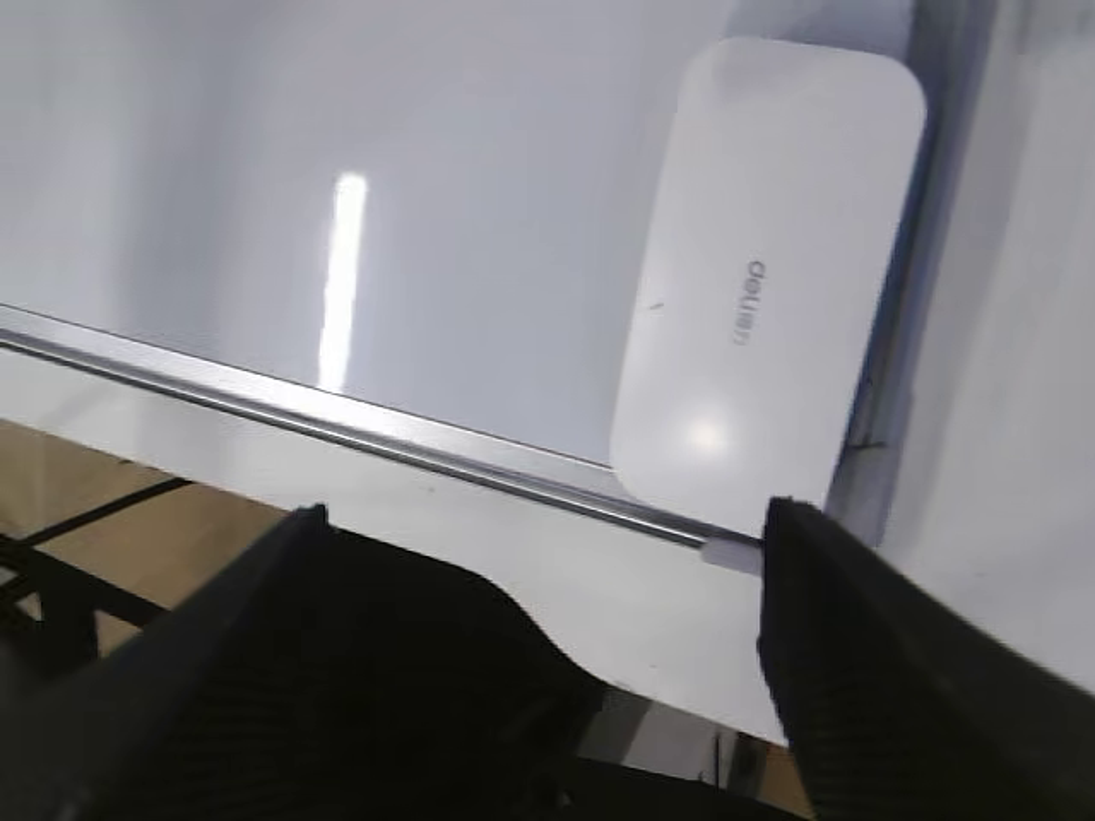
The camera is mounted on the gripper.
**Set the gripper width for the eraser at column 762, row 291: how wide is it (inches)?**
2.4

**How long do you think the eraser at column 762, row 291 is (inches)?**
5.2

